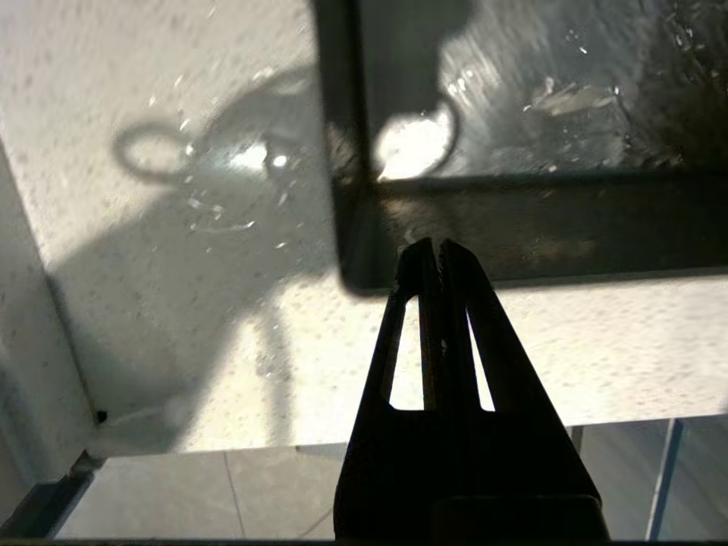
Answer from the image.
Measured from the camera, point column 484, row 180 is 48.4cm away.
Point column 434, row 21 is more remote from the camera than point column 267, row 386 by 12.7cm.
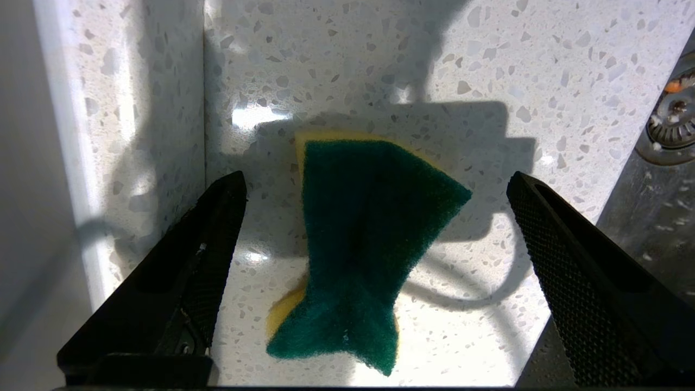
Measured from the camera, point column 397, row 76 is 10.9cm away.
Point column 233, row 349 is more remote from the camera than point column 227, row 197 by 5.1cm.
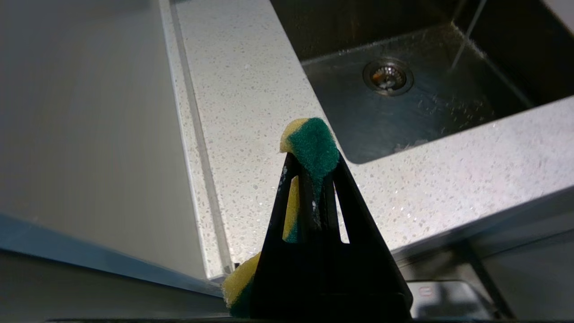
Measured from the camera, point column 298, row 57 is 70.5cm away.
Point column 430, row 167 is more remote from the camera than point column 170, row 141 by 6.4cm.
